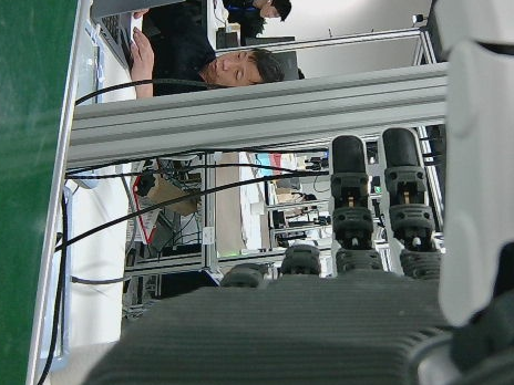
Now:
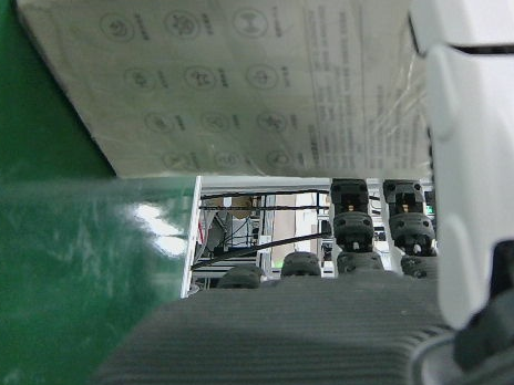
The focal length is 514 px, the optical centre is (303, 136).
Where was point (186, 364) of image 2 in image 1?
on the gripper
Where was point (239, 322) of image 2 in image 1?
on the gripper
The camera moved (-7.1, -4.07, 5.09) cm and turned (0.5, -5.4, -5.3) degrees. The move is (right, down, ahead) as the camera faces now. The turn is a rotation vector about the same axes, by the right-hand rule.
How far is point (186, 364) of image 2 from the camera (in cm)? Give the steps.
Same point in image 1: it moves with the camera, so can't triangulate
Estimated depth ≈ 8.6 cm
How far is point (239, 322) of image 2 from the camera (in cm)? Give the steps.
Same point in image 1: it moves with the camera, so can't triangulate
Estimated depth ≈ 9.4 cm
